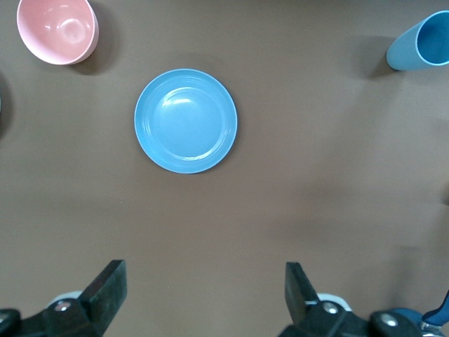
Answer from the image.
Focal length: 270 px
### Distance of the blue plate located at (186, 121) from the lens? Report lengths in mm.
541mm

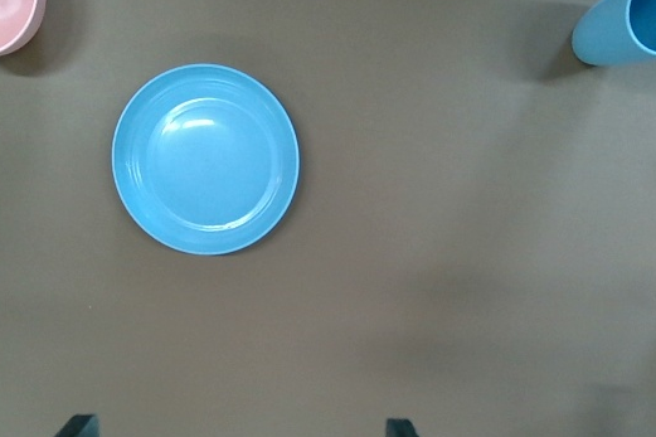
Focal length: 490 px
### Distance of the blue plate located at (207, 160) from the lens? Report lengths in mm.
534mm

